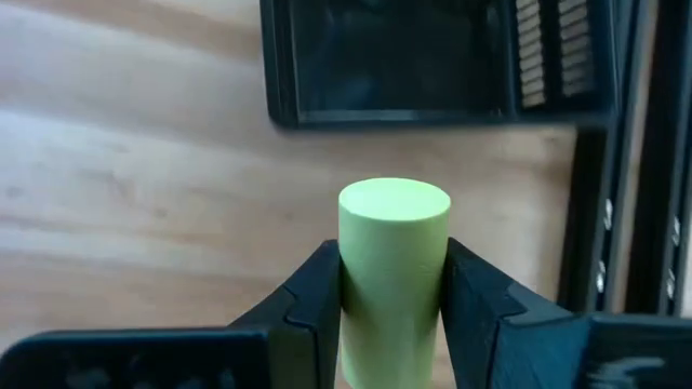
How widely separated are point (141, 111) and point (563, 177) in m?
0.239

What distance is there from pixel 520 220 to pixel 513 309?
16.5 centimetres

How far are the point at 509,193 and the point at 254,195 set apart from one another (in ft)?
0.483

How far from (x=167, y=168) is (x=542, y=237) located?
213mm

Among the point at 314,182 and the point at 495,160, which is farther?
the point at 495,160

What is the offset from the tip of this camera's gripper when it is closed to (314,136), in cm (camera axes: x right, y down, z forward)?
(-3.0, -4.9, 6.9)

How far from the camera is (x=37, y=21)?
0.147 m

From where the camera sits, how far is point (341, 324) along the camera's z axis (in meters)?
0.100

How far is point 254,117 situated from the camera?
0.170m

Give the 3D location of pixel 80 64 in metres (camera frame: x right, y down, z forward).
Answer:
(-0.118, -0.057, 0.151)

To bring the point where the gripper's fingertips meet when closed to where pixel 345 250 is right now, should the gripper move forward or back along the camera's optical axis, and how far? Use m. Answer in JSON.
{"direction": "back", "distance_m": 0.018}

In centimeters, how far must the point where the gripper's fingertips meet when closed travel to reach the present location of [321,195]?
7.7

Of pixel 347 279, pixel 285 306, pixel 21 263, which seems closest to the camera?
pixel 285 306

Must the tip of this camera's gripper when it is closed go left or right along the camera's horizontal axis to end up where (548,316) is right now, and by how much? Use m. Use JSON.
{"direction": "right", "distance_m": 0.024}

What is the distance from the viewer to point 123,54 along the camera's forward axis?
155 mm

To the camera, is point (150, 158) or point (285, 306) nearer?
point (285, 306)

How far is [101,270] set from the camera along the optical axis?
0.153m

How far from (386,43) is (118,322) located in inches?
7.36

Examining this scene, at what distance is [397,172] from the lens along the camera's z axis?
190 mm

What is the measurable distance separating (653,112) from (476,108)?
135mm

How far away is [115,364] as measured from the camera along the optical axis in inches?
1.45

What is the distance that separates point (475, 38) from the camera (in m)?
0.201

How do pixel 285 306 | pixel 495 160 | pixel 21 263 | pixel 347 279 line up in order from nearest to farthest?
pixel 285 306 → pixel 347 279 → pixel 21 263 → pixel 495 160

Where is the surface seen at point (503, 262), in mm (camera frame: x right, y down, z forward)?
(90, 39, 208)

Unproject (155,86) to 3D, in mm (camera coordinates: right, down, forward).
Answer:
(-90, -50, 159)

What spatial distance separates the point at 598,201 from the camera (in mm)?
208
